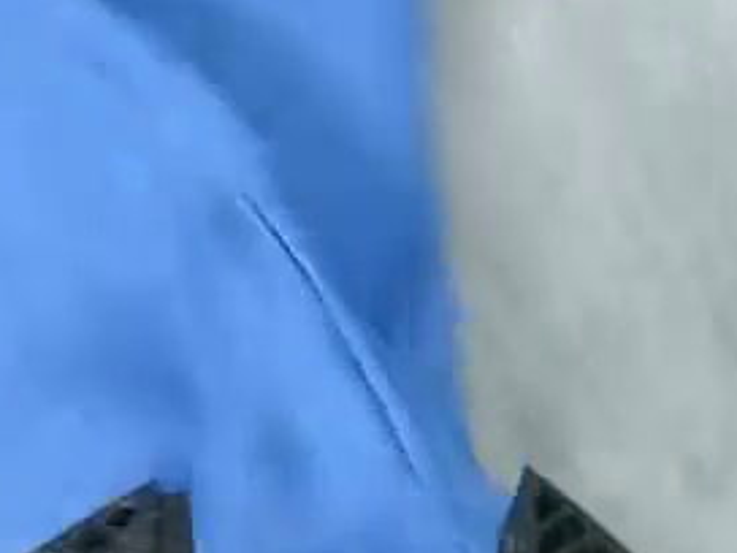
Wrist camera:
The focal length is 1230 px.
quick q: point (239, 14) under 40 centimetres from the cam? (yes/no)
Yes.
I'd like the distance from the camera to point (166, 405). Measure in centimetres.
22.4 centimetres.
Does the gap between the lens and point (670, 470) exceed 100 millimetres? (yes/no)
Yes.
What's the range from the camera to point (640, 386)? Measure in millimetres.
239 millimetres.
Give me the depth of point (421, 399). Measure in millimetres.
228 millimetres.
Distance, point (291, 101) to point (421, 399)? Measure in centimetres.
5.9 centimetres.
